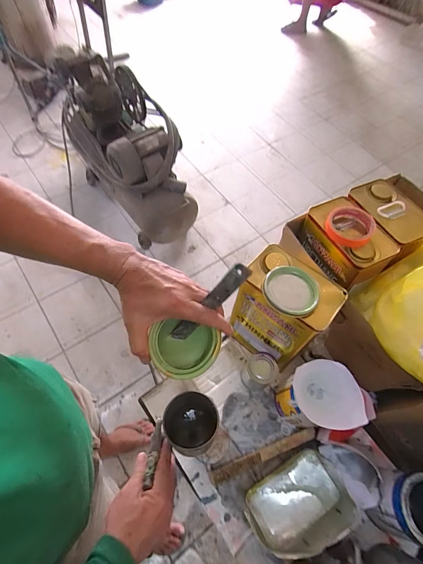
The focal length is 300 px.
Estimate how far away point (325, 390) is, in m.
0.519
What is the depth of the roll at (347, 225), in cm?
56.9
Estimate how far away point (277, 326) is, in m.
0.544
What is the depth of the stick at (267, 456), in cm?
58.9
